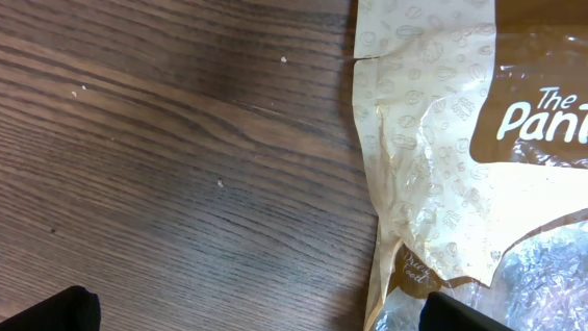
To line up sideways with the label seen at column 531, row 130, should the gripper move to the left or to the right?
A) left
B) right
B) right
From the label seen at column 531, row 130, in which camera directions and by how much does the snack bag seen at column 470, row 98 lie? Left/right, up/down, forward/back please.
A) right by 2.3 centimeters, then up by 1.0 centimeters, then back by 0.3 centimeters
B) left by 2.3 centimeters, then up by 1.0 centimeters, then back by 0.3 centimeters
B) left by 2.3 centimeters, then up by 1.0 centimeters, then back by 0.3 centimeters
